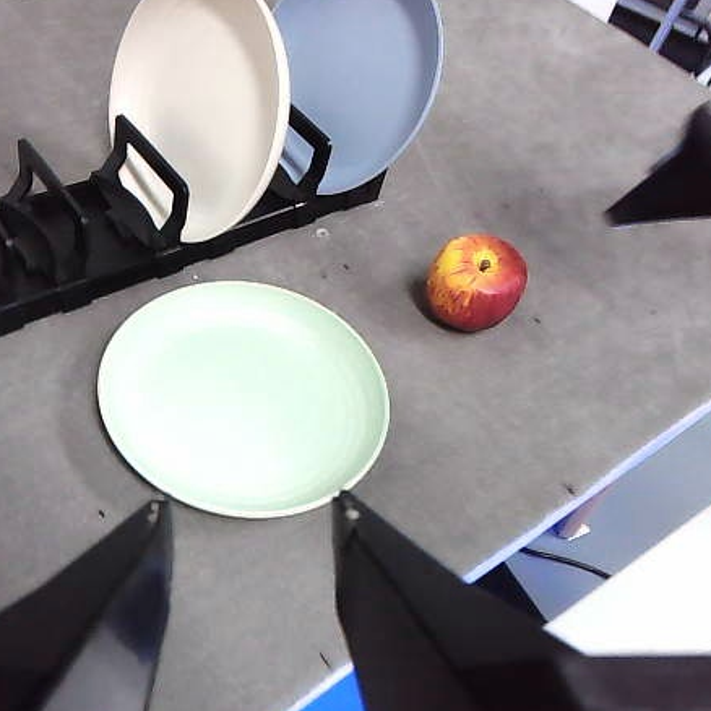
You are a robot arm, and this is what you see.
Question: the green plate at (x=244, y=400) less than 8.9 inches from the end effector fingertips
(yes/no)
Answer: no

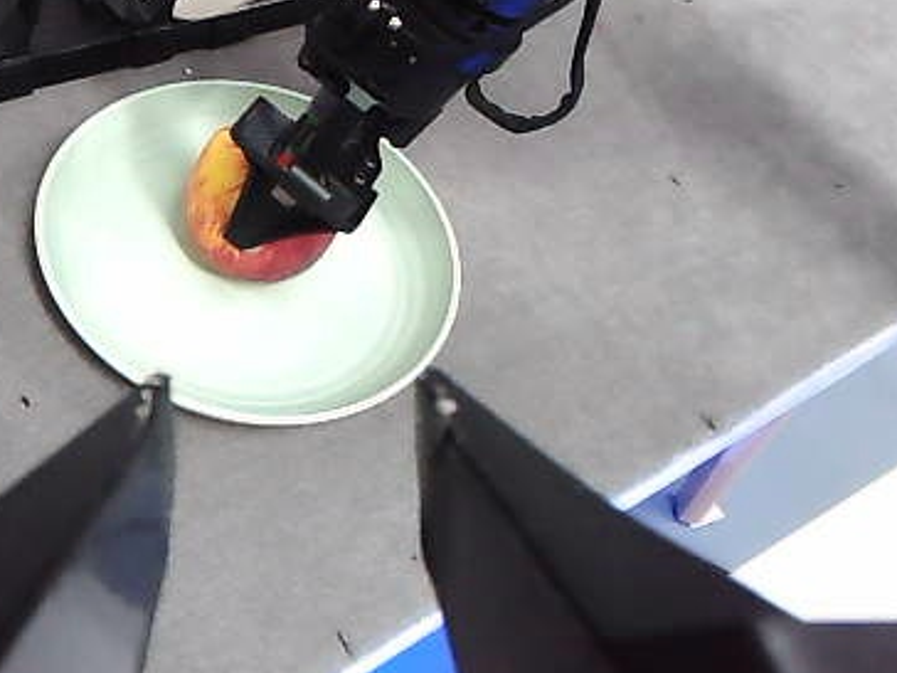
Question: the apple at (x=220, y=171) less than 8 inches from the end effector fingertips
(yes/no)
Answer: no

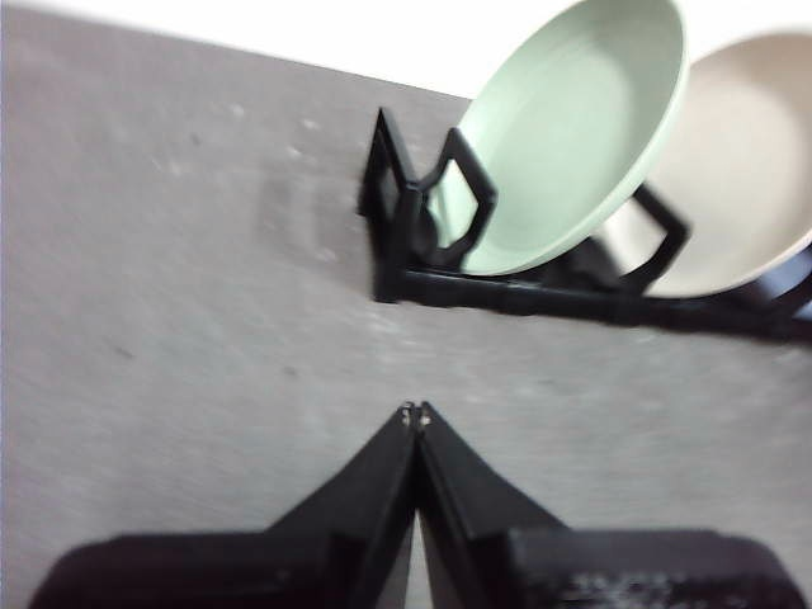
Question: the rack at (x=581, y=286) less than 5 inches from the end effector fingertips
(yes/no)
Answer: no

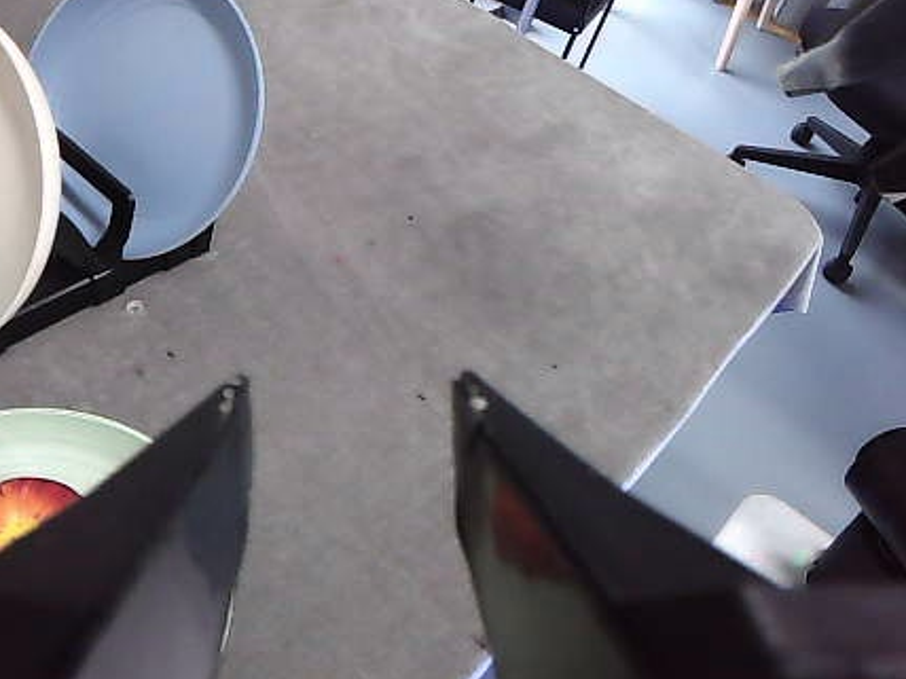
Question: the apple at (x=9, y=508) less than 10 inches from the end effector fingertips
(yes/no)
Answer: no

